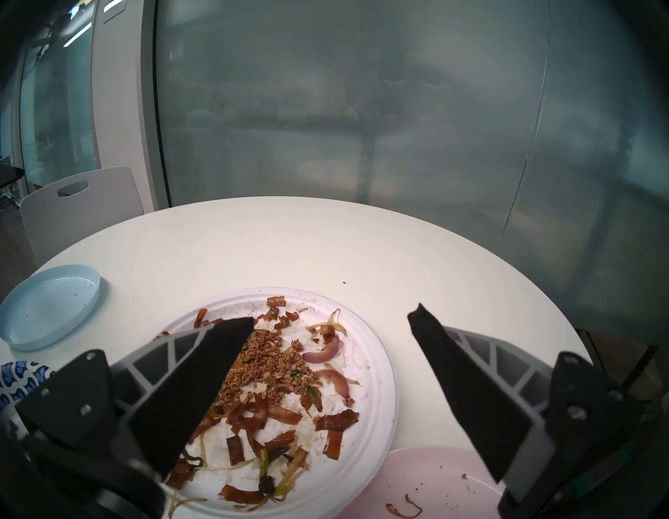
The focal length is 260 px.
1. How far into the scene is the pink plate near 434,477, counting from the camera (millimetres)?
around 164 mm
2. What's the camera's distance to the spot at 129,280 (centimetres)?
around 35 cm
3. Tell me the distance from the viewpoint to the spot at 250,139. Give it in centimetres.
around 89 cm
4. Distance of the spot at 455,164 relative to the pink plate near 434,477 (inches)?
around 28 in
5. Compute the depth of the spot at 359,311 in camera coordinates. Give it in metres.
around 0.33 m
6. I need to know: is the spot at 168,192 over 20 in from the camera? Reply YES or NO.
YES
